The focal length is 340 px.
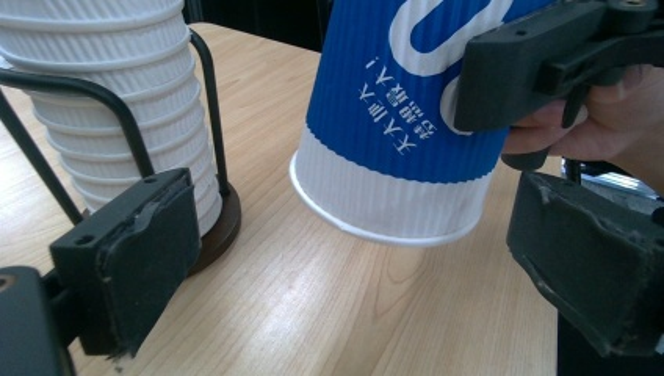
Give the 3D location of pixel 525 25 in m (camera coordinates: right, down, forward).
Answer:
(0.044, -0.037, 0.076)

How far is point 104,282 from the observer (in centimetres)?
6.2

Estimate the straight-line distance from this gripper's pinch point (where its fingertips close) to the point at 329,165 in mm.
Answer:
6

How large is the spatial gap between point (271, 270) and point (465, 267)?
136 mm

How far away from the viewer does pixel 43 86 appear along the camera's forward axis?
0.131m

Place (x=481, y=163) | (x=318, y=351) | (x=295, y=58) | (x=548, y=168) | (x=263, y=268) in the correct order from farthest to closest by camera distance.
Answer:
1. (x=295, y=58)
2. (x=548, y=168)
3. (x=263, y=268)
4. (x=318, y=351)
5. (x=481, y=163)

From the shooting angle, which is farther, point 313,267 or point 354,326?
point 313,267

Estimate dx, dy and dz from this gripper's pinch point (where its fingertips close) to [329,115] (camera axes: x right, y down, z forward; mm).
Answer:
(-5, -17, -7)

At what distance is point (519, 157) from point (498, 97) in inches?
5.09

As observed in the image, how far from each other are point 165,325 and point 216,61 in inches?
15.21

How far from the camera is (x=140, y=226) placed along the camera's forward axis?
2.77 inches

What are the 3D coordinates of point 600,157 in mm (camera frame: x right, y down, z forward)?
(143, -16, 180)

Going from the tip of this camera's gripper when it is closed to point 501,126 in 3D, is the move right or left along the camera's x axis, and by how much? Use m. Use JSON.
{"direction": "right", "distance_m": 0.037}

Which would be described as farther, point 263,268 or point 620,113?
point 263,268

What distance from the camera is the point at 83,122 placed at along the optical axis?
0.151 m

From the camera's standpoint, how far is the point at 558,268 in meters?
0.074

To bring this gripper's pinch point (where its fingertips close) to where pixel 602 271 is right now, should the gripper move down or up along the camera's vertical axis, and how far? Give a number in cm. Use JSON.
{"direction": "down", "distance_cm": 2.1}

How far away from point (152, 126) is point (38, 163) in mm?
73

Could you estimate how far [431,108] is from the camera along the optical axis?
0.088 metres

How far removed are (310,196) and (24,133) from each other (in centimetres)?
15.7

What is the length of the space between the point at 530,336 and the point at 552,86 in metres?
0.183

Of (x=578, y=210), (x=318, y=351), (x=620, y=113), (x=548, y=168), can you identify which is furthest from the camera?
(x=548, y=168)

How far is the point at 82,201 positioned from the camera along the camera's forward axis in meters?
0.259

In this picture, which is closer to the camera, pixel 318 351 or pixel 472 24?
pixel 472 24

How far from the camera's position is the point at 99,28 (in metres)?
0.130

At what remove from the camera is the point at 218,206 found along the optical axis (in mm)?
239

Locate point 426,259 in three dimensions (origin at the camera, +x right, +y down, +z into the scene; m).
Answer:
(0.068, 0.051, 0.243)
